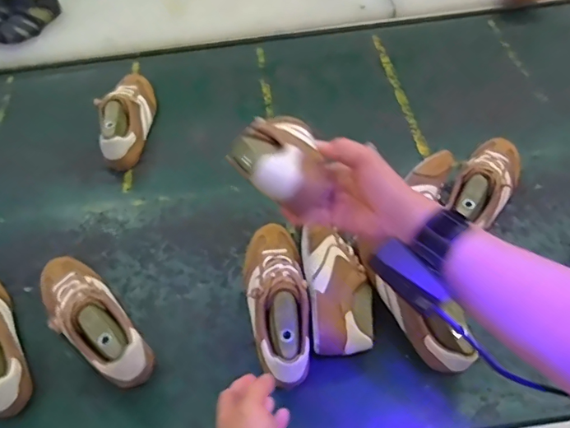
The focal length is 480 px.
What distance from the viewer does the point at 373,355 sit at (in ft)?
2.066

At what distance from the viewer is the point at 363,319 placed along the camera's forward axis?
63.3 centimetres

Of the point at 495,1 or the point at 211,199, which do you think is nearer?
the point at 211,199

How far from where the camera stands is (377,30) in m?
1.062

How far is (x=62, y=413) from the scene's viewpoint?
62.6cm

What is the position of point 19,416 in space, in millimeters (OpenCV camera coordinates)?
(-345, 262, 623)

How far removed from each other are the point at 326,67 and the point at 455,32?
29.4 cm

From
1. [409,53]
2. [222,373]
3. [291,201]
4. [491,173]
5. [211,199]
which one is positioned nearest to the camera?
[291,201]

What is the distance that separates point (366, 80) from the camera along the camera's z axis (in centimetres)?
96.7

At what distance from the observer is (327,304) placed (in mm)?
627

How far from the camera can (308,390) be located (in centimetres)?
60.8

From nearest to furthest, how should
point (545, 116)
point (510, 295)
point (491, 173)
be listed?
1. point (510, 295)
2. point (491, 173)
3. point (545, 116)

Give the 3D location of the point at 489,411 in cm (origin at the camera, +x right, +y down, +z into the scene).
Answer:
(24.7, 23.7, 58.6)

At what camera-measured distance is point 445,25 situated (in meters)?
1.048

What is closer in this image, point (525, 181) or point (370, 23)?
point (525, 181)

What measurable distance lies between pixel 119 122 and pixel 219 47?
356 millimetres

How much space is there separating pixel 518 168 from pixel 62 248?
0.754 meters

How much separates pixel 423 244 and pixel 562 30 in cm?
90.4

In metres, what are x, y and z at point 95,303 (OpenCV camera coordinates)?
(-0.241, 0.114, 0.613)

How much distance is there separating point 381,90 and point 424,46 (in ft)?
0.532

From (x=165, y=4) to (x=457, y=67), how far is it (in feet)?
2.163

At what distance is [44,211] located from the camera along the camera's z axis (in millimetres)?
826

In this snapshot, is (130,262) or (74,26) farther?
(74,26)
